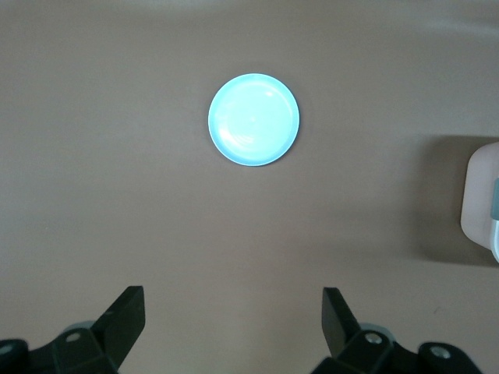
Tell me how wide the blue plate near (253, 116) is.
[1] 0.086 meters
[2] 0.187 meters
2
